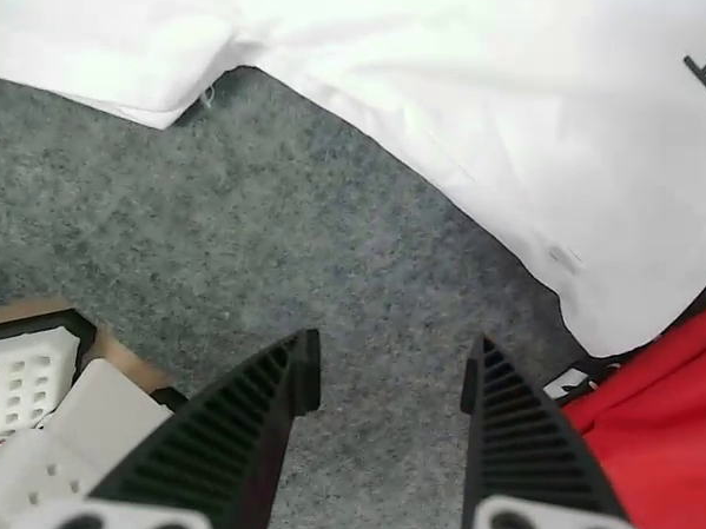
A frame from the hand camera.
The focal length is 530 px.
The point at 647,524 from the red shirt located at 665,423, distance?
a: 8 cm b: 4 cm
b: 4 cm
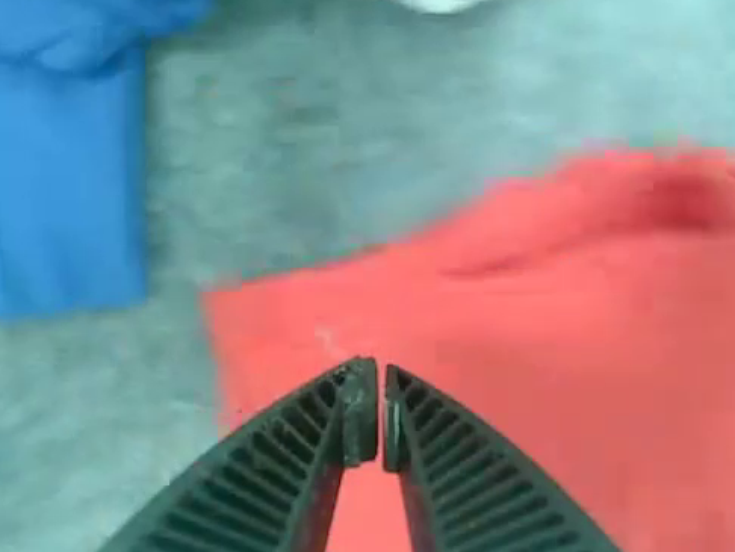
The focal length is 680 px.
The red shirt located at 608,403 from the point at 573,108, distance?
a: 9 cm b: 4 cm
a: 9 cm
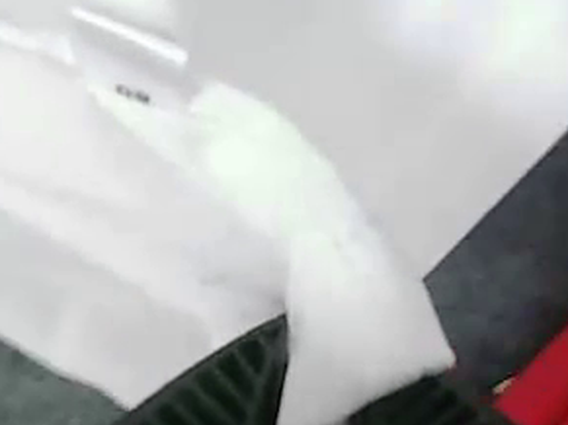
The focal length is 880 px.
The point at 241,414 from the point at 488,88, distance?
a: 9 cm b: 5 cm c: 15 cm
a: 9 cm
